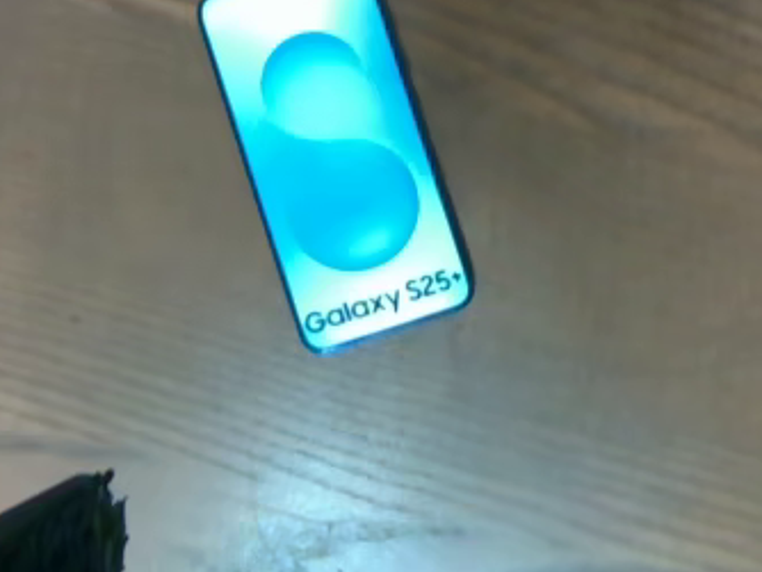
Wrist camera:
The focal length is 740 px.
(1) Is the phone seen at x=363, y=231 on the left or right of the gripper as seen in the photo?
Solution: Left
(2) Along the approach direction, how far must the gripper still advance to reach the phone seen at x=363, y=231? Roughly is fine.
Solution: 8 in
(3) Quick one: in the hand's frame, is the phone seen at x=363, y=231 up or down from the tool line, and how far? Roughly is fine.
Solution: Down 2 in
